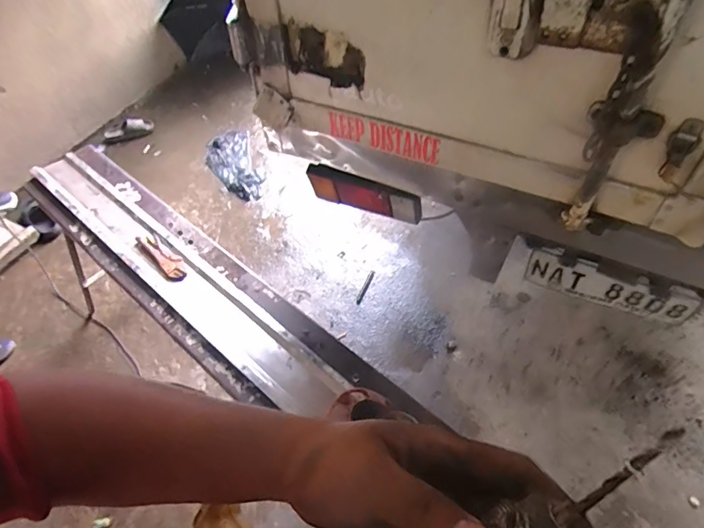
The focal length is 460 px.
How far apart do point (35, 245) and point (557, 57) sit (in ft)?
6.788

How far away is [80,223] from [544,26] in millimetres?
1324

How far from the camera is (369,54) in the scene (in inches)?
35.01

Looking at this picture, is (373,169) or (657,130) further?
(373,169)

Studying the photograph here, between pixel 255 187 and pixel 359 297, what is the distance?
781mm

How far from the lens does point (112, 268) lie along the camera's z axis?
1.291 metres

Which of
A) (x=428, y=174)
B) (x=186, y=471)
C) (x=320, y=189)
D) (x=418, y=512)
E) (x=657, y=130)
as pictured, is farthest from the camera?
(x=320, y=189)

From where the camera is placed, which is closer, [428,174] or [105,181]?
[428,174]

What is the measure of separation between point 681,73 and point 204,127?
2.506 meters

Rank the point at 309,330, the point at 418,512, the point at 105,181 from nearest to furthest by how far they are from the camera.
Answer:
the point at 418,512 → the point at 309,330 → the point at 105,181

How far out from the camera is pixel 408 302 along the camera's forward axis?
1.805 metres

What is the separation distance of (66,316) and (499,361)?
1.590m

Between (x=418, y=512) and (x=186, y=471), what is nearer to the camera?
(x=418, y=512)

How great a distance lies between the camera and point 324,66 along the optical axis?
99.0 centimetres

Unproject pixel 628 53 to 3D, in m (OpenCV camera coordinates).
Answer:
(0.374, -0.285, 0.625)

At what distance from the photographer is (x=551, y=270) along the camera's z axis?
3.941 ft

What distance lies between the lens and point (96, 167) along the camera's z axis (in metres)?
1.551

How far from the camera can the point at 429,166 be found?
3.236ft

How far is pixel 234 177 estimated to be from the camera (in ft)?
7.363

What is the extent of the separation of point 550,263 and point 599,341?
65.5 cm

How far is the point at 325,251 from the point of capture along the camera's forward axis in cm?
195.6

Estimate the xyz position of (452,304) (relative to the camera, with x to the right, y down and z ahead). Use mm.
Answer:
(387, 154, 1778)

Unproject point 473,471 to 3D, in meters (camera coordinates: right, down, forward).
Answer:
(0.063, 0.107, 0.239)
